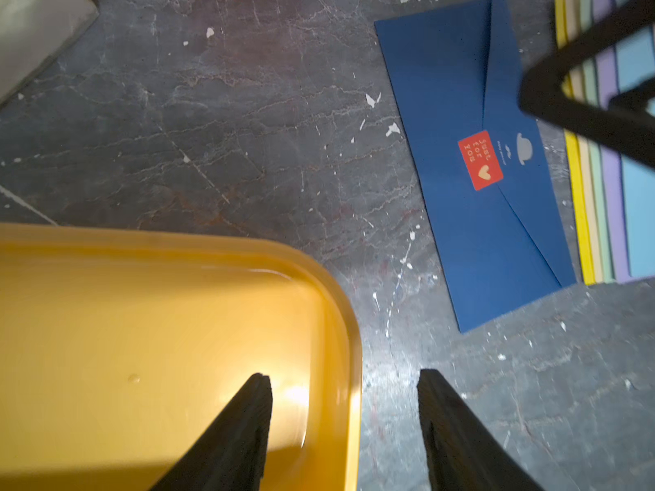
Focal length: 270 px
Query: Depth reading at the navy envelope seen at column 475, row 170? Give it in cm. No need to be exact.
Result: 20 centimeters
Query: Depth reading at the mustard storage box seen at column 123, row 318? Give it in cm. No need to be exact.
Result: 17 centimeters
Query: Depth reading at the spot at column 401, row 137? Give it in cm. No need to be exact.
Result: 19 centimeters
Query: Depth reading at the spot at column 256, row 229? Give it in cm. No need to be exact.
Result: 18 centimeters
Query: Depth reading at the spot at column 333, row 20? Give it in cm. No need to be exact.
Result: 19 centimeters
